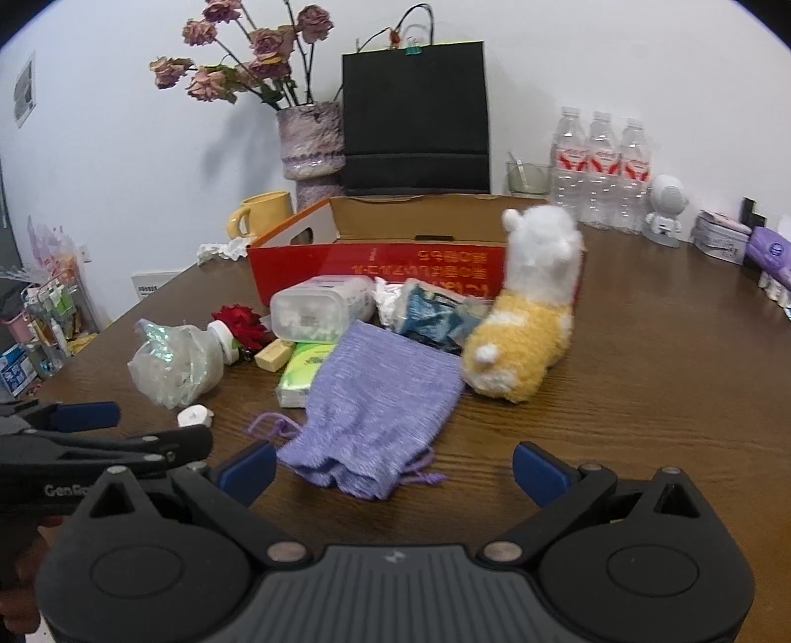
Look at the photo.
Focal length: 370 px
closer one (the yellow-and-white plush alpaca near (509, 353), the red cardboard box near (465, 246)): yellow-and-white plush alpaca
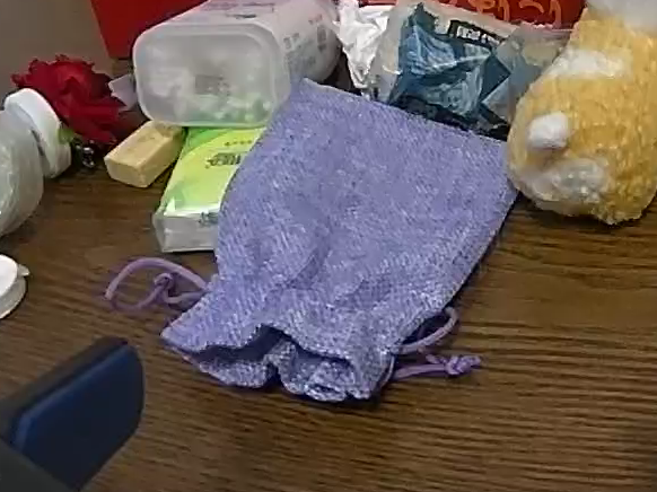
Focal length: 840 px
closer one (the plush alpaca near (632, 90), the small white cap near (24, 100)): plush alpaca
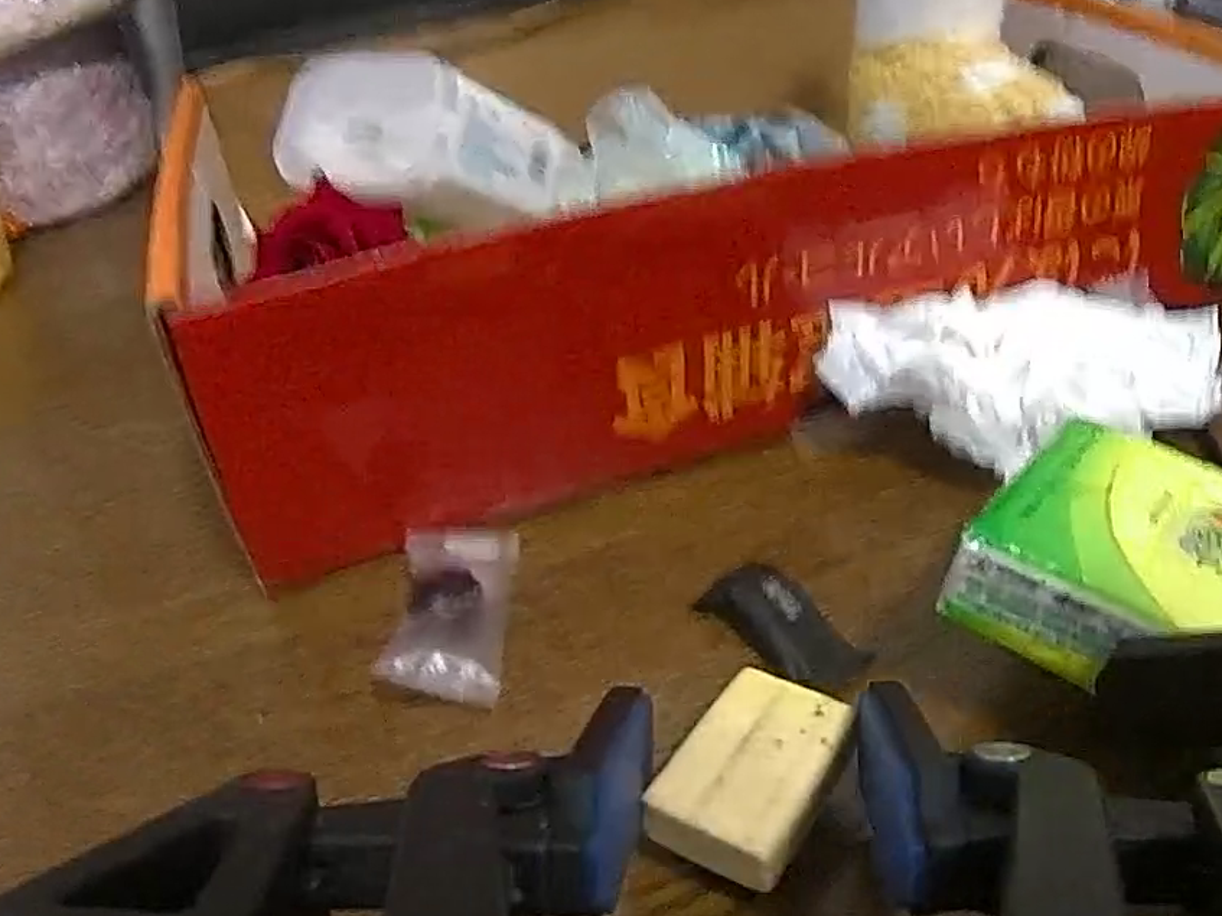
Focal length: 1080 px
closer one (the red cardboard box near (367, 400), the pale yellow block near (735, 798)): pale yellow block
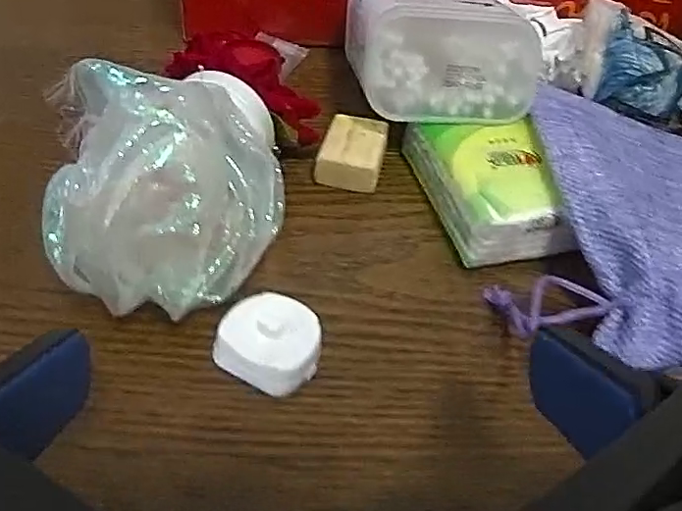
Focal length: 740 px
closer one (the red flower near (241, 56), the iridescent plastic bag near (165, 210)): iridescent plastic bag
